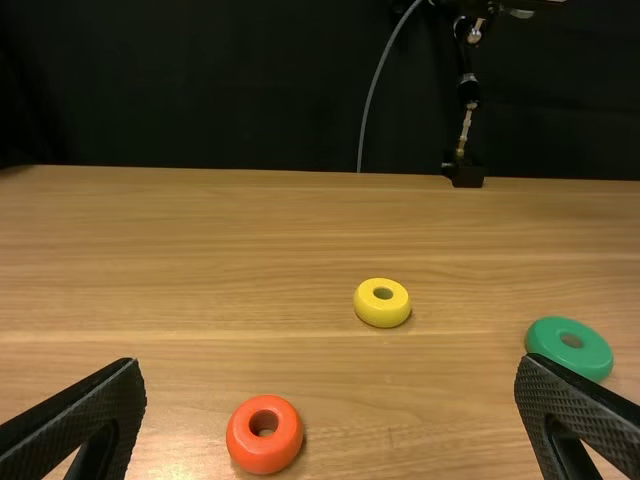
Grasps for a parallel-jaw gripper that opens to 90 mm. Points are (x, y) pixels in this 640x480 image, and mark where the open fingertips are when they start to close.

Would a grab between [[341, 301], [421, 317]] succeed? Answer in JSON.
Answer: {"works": true}

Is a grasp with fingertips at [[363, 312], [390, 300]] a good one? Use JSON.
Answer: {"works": false, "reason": "too_narrow"}

